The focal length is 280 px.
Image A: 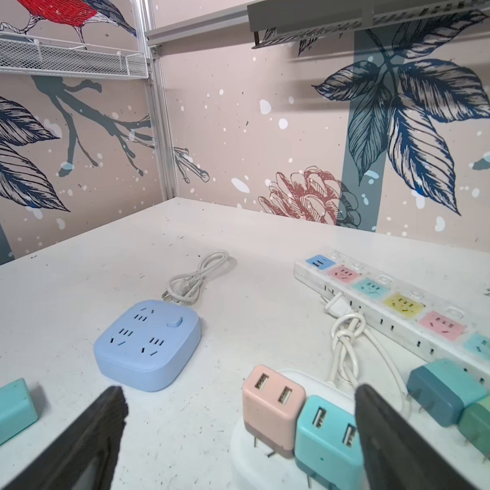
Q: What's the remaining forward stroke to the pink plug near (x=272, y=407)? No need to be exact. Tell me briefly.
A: Approximately 5 centimetres.
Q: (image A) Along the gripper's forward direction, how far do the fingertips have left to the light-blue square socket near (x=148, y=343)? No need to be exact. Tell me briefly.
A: 16 centimetres.
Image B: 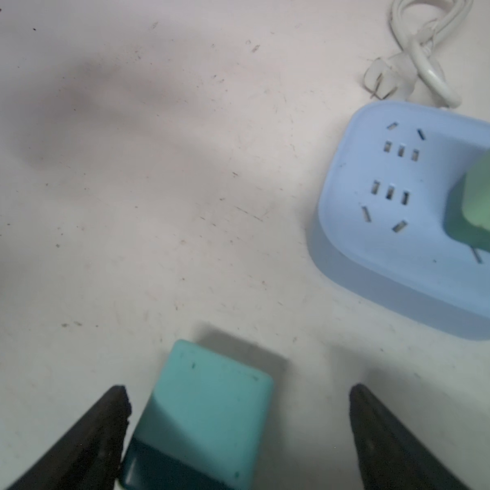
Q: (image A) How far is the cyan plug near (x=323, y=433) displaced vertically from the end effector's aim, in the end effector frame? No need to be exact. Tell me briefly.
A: About 8 centimetres down.
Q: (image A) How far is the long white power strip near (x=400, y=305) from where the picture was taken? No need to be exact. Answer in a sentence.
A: That's 33 centimetres.
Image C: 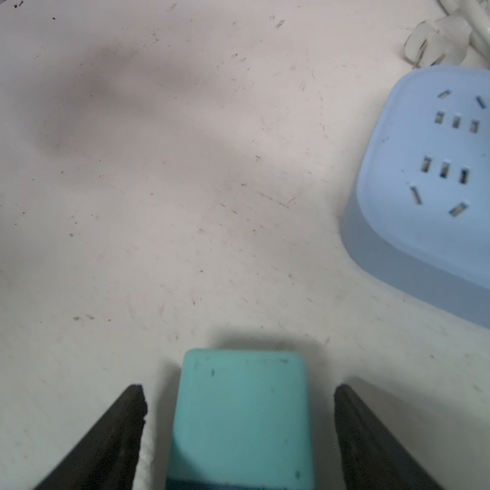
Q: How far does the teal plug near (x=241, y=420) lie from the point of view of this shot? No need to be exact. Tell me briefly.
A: Maybe 8 centimetres.
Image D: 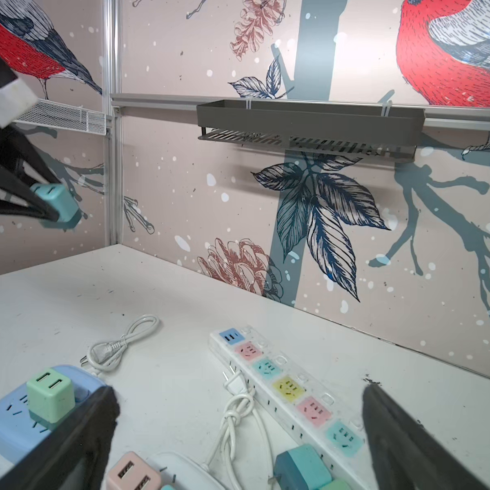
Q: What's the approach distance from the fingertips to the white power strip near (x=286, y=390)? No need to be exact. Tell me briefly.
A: The white power strip near (x=286, y=390): 18 centimetres.
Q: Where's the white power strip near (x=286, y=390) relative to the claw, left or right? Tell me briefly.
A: Right.
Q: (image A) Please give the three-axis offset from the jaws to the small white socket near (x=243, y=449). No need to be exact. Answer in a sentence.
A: That's 0 centimetres to the right, 13 centimetres down and 5 centimetres forward.
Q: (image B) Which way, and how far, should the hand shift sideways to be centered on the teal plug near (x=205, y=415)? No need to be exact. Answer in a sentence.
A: My estimate is 1 centimetre to the left.
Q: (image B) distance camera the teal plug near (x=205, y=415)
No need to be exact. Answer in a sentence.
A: I'd estimate 8 centimetres.
